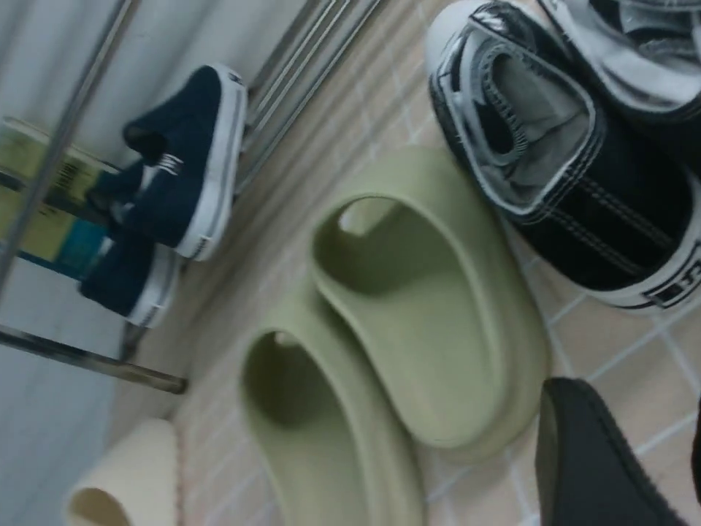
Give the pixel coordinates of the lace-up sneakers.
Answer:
(598,212)

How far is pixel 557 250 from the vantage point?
254 millimetres

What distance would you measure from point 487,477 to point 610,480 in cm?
25.6

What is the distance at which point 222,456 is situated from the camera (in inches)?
23.75

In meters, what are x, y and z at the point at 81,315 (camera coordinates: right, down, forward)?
(-0.411, 0.081, 1.035)

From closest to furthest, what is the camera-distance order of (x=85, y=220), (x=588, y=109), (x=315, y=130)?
(x=588, y=109) < (x=315, y=130) < (x=85, y=220)

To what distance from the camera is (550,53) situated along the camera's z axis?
0.290 meters

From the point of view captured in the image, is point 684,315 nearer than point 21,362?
Yes

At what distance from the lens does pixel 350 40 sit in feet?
2.323

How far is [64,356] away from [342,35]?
0.454 m

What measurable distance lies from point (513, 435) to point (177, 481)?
1.477ft

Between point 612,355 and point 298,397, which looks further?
point 298,397

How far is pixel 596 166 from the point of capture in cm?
23.5

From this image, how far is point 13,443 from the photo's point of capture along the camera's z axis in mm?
1272

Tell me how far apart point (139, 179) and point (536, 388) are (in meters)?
0.475

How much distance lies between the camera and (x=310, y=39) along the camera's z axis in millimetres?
731

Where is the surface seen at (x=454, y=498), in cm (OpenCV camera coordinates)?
(5.4, 12.2, 34.0)

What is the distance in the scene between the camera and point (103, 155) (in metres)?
0.847
